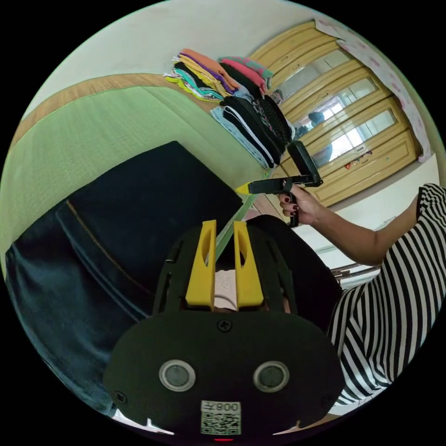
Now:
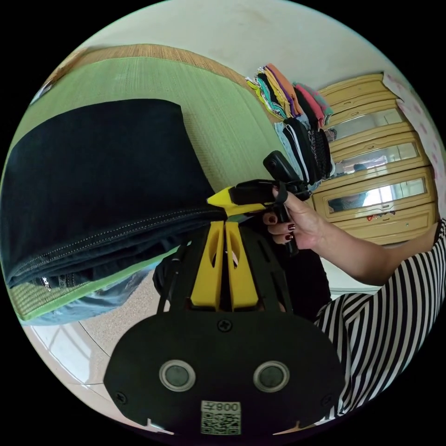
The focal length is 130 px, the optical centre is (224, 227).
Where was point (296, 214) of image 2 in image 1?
moved
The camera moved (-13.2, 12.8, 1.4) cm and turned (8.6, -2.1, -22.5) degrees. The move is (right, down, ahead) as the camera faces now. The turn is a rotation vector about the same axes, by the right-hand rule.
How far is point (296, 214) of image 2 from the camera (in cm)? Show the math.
Same point in image 1: it moved, so can't triangulate
Depth by eye ≈ 18.9 cm
